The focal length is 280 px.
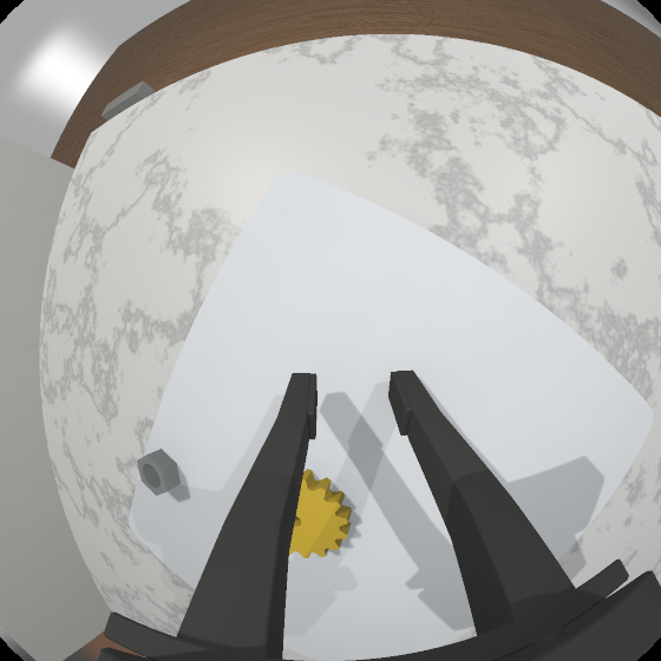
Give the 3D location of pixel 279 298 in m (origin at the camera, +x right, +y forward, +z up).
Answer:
(-0.024, 0.128, 0.015)

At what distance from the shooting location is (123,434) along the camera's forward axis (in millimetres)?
157

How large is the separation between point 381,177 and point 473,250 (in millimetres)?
55

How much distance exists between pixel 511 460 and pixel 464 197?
12.4cm

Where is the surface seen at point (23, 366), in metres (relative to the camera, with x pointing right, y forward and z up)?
(-0.507, 0.258, -0.059)

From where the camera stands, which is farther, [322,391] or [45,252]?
[45,252]

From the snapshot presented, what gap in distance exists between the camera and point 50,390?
0.642 ft

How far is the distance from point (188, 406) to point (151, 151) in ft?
0.65

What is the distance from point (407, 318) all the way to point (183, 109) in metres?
0.24

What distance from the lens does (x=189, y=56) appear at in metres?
1.28

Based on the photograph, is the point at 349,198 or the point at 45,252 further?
the point at 45,252

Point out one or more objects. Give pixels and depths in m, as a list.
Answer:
- gear [319, 518]: 0.111 m
- nut [163, 469]: 0.131 m

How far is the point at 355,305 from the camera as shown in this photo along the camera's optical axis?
0.12 metres

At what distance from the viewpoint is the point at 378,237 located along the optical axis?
118 millimetres

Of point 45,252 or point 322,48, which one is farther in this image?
point 45,252

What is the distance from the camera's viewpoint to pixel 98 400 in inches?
6.52

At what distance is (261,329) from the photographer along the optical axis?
13.0 cm

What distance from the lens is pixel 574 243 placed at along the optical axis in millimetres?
96
